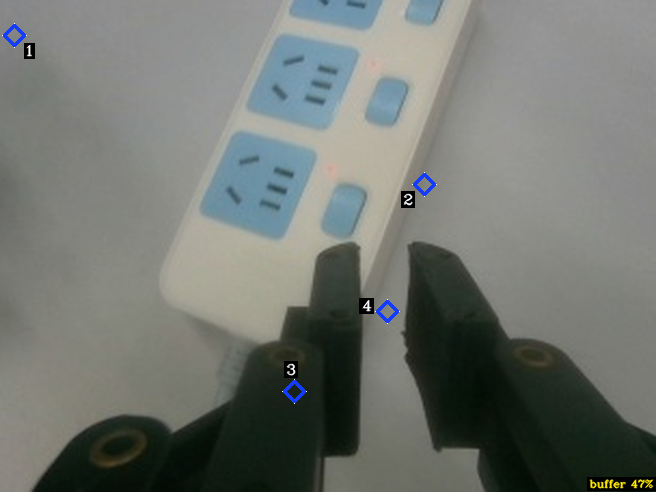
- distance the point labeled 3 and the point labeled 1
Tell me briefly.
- About 27.2 centimetres, straight-line.
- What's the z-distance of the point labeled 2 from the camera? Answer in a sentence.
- I'd estimate 18.4 centimetres.
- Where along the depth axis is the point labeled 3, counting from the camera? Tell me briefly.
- Approximately 6.3 centimetres.
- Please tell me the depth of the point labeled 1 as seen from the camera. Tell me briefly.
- 24.5 centimetres from the camera.
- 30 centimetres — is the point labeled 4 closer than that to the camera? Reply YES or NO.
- YES
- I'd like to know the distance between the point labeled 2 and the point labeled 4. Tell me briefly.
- Best guess: 5.2 centimetres.
